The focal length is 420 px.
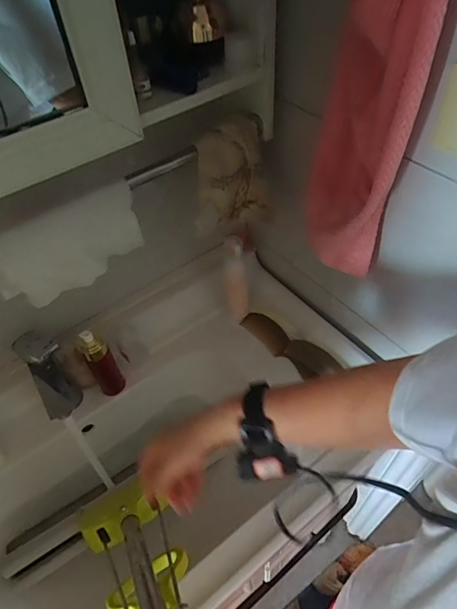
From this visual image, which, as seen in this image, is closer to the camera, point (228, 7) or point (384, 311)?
point (228, 7)

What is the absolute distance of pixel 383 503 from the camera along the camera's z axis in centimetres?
123.4

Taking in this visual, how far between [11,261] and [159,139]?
24.9cm

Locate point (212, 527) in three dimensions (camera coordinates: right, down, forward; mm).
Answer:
(-27, 368, 701)

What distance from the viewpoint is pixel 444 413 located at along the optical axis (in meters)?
0.254

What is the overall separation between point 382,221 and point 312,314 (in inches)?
11.08

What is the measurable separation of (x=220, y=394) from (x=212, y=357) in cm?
7.9

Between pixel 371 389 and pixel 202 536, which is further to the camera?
pixel 202 536

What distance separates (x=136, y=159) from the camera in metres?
0.588

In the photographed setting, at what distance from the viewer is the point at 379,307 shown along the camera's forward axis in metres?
0.681

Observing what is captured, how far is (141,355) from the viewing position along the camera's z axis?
812 mm

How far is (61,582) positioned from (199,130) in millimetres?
706

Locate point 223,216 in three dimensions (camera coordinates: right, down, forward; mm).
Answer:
(-8, -138, 665)

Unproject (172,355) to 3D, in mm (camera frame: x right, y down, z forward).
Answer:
(-107, 98, 817)

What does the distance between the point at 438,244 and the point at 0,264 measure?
0.520 meters

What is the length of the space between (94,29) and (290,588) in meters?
1.386

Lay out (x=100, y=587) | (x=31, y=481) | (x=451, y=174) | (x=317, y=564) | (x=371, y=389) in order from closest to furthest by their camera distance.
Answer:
(x=371, y=389) → (x=451, y=174) → (x=100, y=587) → (x=31, y=481) → (x=317, y=564)

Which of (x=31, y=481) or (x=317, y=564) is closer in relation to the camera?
(x=31, y=481)

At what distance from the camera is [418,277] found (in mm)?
582

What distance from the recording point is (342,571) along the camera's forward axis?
1.236 metres

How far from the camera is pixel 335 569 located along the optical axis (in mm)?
1239

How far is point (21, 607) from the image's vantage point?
0.618m

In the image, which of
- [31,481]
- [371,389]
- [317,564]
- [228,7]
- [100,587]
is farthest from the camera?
[317,564]
